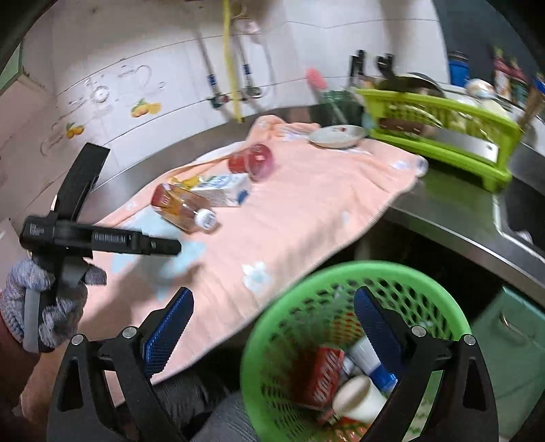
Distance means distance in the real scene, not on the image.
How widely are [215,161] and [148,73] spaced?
1.276 feet

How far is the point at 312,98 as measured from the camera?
0.647 m

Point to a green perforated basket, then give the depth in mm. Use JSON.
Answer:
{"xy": [269, 326], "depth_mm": 229}

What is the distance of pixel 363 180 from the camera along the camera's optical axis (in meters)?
0.362

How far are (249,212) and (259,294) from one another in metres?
0.154

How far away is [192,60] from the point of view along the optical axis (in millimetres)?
483

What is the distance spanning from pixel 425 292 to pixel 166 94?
2.607ft

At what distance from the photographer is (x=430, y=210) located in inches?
10.86

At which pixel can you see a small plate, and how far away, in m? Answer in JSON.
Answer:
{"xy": [337, 136], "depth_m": 0.594}

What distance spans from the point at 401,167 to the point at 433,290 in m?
0.271

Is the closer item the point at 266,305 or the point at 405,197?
the point at 266,305

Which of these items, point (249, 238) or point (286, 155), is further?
point (286, 155)

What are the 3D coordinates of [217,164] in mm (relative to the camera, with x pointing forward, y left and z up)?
(618, 169, 209)

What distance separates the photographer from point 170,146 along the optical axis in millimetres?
567

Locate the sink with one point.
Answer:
(525, 211)

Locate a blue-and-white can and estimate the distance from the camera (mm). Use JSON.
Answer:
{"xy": [371, 360], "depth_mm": 261}

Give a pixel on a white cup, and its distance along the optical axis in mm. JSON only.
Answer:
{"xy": [356, 398], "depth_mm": 230}

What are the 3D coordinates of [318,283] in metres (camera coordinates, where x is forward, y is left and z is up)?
(0.263, -0.061, -0.068)

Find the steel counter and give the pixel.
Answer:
(453,211)

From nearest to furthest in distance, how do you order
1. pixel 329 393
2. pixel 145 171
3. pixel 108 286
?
1. pixel 329 393
2. pixel 108 286
3. pixel 145 171

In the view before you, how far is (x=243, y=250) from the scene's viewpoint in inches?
11.21

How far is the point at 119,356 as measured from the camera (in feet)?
0.163

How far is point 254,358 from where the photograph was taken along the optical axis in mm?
199
